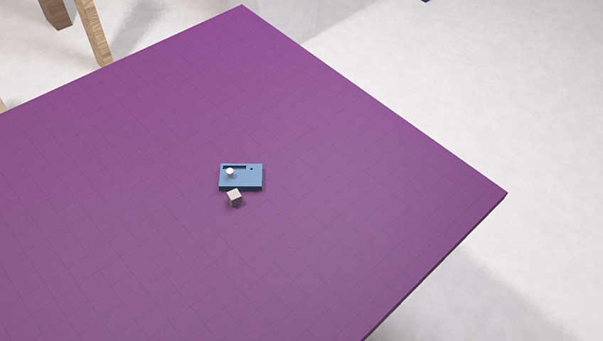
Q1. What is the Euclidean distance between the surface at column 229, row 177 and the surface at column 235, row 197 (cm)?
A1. 6.0 centimetres

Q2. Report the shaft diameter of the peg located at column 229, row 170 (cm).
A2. 1.6 centimetres

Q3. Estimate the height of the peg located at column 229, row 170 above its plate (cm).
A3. 1.6 centimetres

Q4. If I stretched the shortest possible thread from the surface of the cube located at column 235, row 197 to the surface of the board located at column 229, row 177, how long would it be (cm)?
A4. 1.0 centimetres

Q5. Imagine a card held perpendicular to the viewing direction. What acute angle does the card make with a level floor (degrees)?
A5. 38°

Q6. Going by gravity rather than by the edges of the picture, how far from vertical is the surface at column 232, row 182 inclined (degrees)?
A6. 89°

